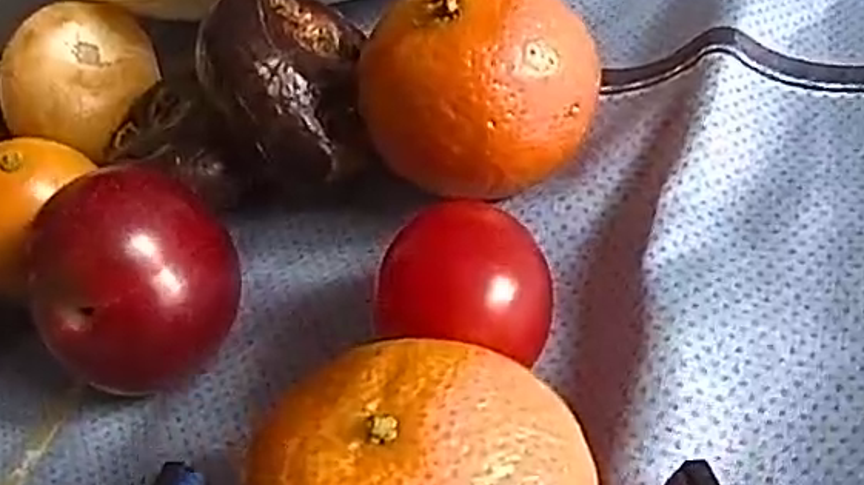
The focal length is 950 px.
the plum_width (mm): 41
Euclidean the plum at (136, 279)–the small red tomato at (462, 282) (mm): 56
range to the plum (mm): 154
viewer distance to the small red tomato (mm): 141
